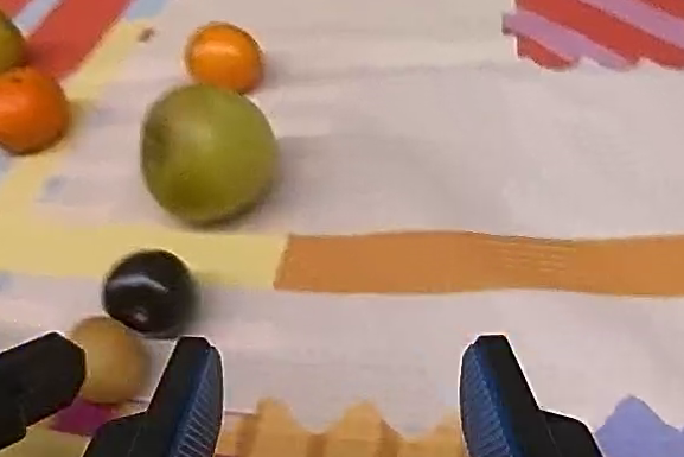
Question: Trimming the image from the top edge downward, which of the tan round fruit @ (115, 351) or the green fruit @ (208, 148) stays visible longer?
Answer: the tan round fruit

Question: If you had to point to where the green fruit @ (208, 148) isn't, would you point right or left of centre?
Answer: right

